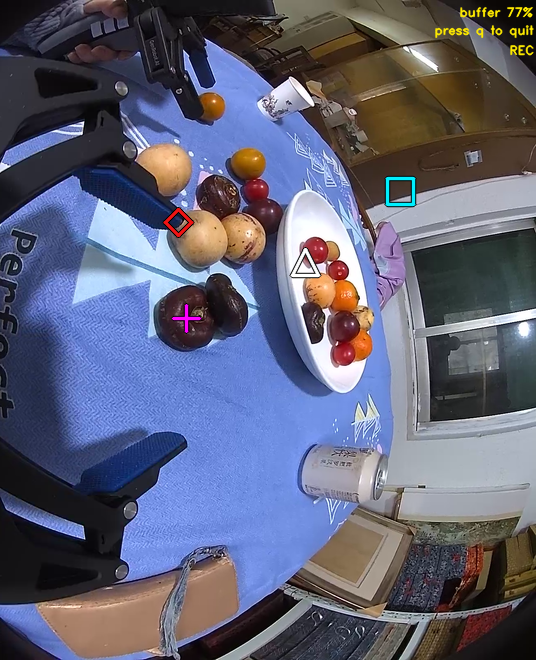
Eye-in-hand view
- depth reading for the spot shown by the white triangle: 29.5 cm
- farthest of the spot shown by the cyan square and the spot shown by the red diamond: The spot shown by the cyan square
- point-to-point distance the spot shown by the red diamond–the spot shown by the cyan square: 157.0 cm
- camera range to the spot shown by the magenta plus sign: 15.5 cm
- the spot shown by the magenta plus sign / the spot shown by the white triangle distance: 19.0 cm
